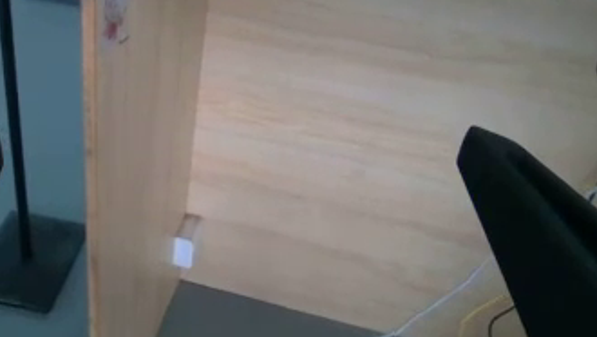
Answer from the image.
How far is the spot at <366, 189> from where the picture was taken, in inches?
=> 47.7 inches
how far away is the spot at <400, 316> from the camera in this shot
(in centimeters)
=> 137.4 centimeters
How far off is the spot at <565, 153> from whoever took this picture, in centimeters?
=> 113.0 centimeters
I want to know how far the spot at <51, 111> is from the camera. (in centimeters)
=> 193.7 centimeters
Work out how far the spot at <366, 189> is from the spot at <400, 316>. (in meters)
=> 0.343 meters
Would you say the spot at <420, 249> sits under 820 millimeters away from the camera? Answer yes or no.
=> no
